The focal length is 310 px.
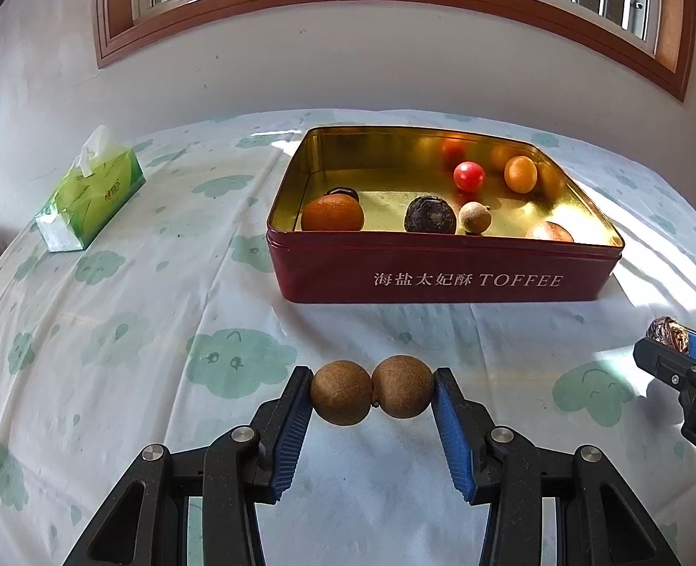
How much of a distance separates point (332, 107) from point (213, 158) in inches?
13.11

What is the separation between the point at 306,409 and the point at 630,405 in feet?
0.621

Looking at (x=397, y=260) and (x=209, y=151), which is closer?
(x=397, y=260)

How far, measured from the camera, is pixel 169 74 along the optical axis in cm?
52.2

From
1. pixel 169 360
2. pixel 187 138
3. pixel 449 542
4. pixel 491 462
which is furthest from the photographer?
pixel 187 138

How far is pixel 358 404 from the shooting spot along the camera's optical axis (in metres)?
0.103

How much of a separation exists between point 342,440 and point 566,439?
11.5cm

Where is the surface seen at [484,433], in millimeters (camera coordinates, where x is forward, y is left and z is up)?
(73, -37, -41)

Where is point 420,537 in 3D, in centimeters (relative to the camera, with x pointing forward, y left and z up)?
(9.5, -2.8, -10.5)

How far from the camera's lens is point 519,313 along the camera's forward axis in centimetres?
17.6

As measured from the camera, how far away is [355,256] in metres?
0.161

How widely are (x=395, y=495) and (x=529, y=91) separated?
73.0 cm

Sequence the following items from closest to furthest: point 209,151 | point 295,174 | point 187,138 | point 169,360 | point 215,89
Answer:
point 169,360 → point 295,174 → point 209,151 → point 187,138 → point 215,89

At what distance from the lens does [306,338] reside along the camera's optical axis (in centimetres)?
17.0

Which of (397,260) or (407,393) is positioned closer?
(407,393)

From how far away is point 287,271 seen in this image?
17.2 cm

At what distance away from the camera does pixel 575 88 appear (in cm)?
45.7

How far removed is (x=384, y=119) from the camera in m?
0.431

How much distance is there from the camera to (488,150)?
0.911ft

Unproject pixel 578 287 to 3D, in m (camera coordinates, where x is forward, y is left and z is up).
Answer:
(0.170, -0.155, -0.002)

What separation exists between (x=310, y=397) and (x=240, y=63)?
0.689 m

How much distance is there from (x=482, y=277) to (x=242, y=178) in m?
0.261

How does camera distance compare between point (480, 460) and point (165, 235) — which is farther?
point (165, 235)
